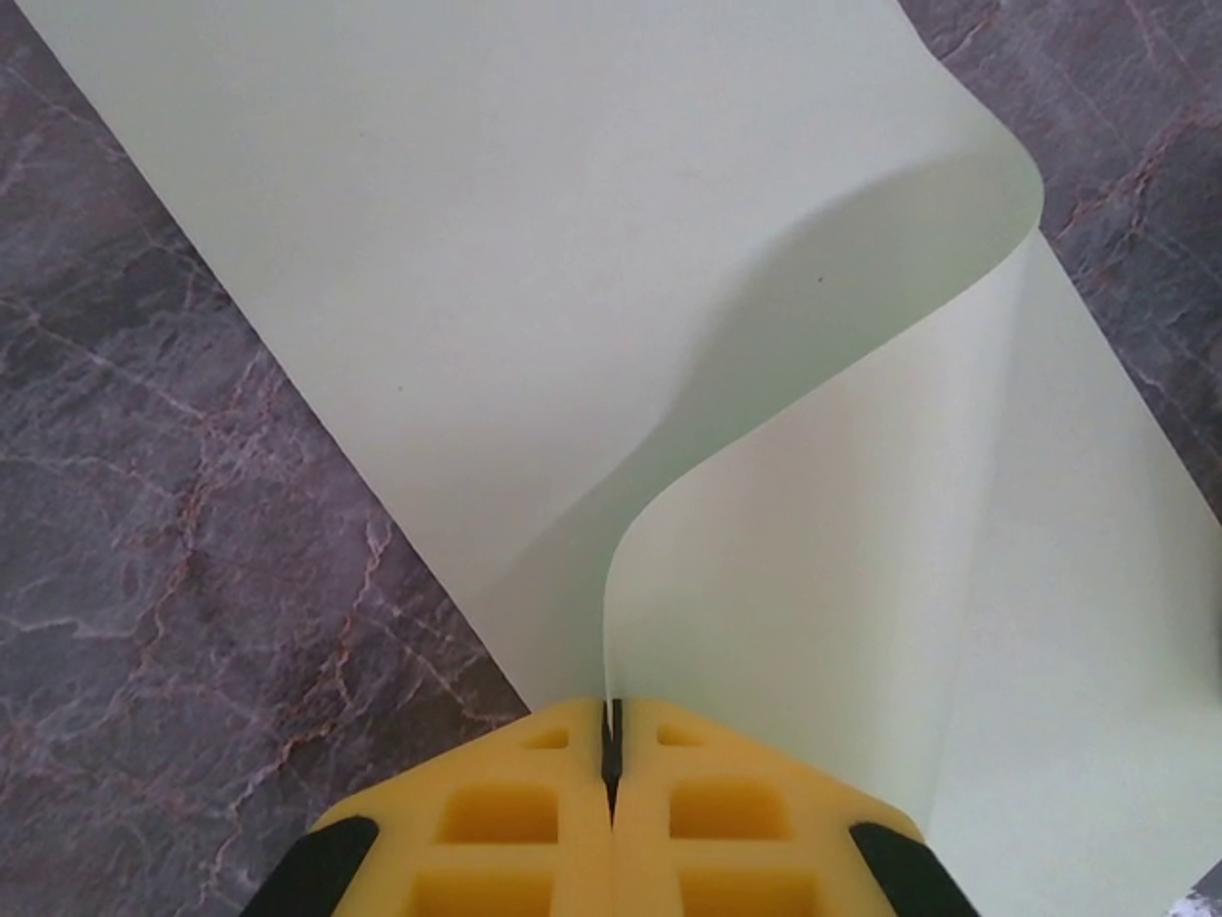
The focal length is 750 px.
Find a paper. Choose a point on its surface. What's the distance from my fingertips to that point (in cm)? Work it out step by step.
Where the fingertips would meet: at (611, 738), depth ≈ 9.4 cm
Paper: at (642, 291), depth ≈ 9.8 cm
Ahead = object depth - fingertip depth = 9.8 - 9.4 = 0.4 cm
Right of the fingertips ≈ 0.4 cm
Down from the fingertips ≈ -5.7 cm
Distance = √(ahead² + right² + down²) = √(0.4² + 0.4² + (-5.7)²) = 5.7 cm
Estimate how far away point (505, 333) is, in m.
0.096
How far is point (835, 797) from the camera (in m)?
0.067
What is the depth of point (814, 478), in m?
0.101
